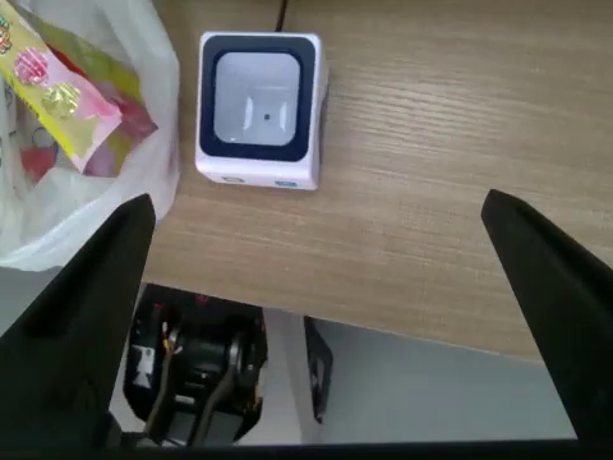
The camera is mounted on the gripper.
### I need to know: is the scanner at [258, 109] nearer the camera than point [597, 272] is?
no

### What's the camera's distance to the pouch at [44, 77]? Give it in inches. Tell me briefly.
Looking through the camera, the pouch at [44, 77] is about 9.2 inches away.

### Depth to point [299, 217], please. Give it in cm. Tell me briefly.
Looking through the camera, point [299, 217] is about 36.9 centimeters away.

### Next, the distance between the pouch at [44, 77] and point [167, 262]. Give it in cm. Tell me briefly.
The distance from the pouch at [44, 77] to point [167, 262] is 19.0 centimeters.

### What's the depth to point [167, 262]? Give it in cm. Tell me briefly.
The camera sees point [167, 262] at a depth of 37.8 centimeters.

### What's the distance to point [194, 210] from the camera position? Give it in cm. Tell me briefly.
Point [194, 210] sits 37.6 centimeters from the camera.

